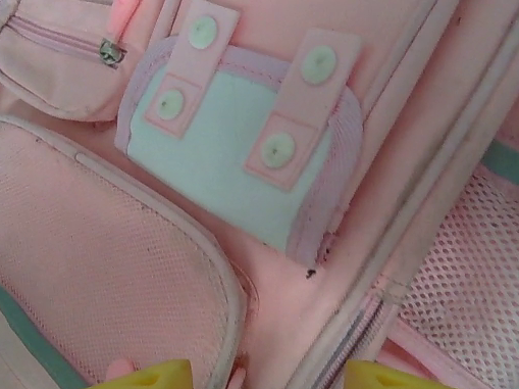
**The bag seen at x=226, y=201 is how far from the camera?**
15.5 cm

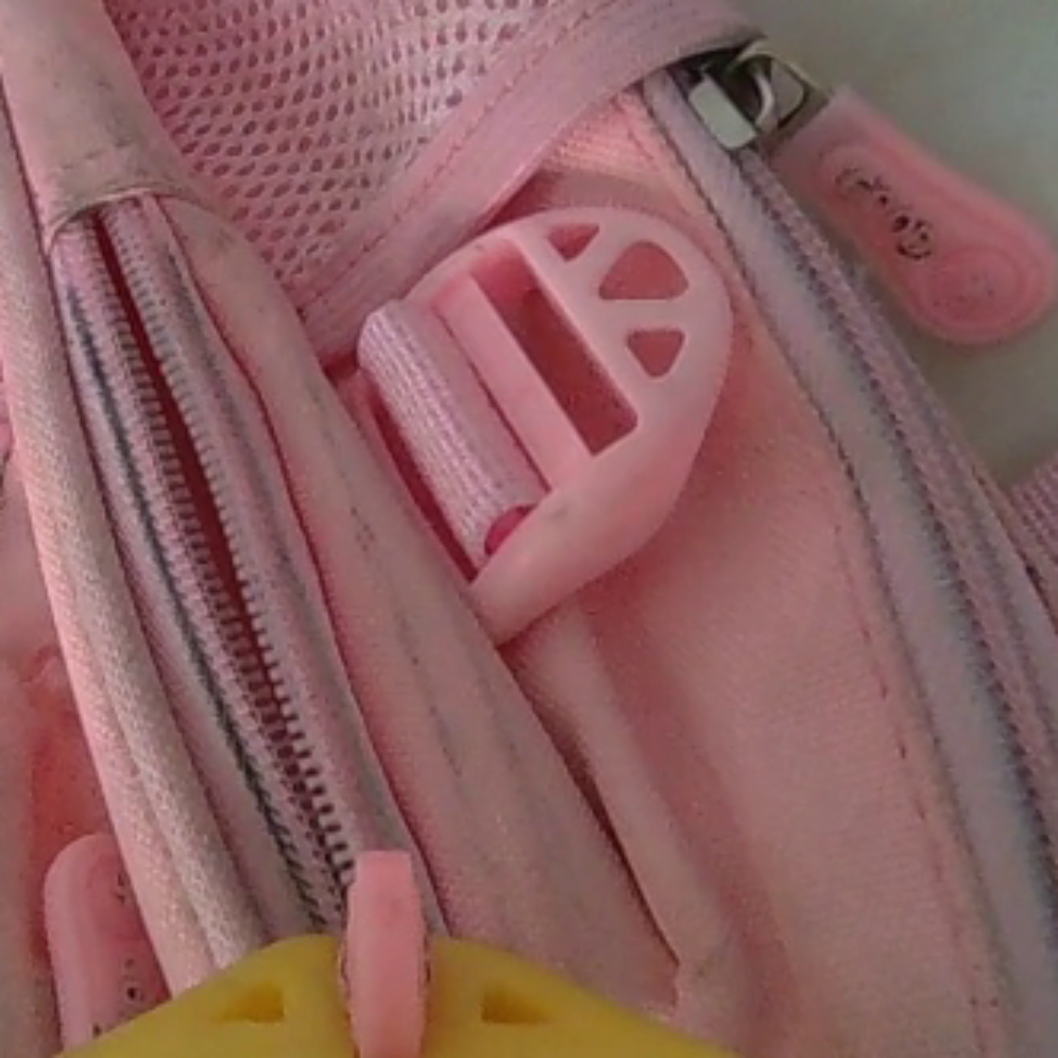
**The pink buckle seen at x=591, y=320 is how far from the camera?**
10.9 cm

